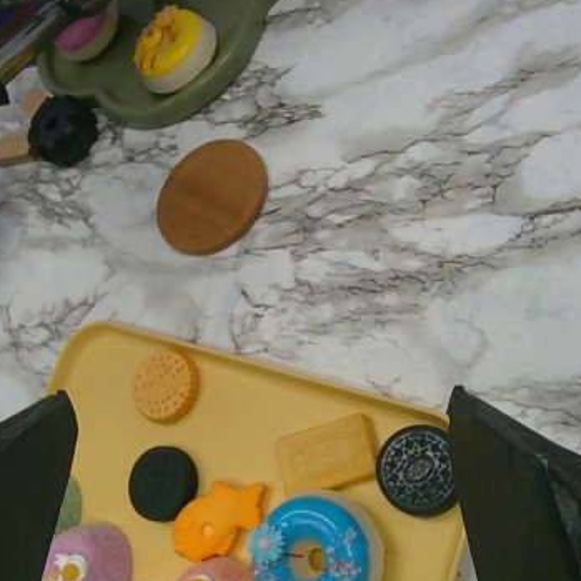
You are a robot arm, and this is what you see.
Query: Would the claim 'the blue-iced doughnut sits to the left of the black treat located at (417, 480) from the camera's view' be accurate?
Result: Yes
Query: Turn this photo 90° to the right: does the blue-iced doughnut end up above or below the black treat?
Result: Above
